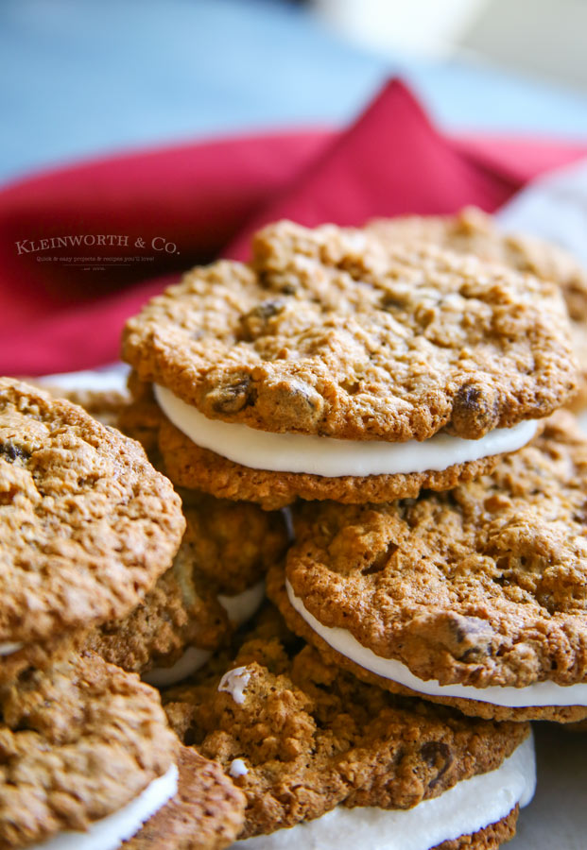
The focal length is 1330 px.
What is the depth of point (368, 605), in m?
0.218
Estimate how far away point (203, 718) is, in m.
0.226
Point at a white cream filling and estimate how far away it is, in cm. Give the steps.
Location: (335, 450)
Opposite edges: (176, 427), (525, 444)
Apparent span = sqrt((525 - 176)^2 + (444 - 427)^2) = 349 px
Real span ≈ 6.0 cm
Depth = focal length * real span / apparent span = 1330 * 6.0 / 349 = 22.9 cm
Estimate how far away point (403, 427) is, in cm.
22.0
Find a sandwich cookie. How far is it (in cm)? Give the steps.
Location: (350, 369)
Opposite edges: (138, 377), (569, 354)
Apparent span = sqrt((569 - 138)^2 + (377 - 354)^2) = 432 px
Real span ≈ 7.6 cm
Depth = focal length * real span / apparent span = 1330 * 7.6 / 432 = 23.4 cm
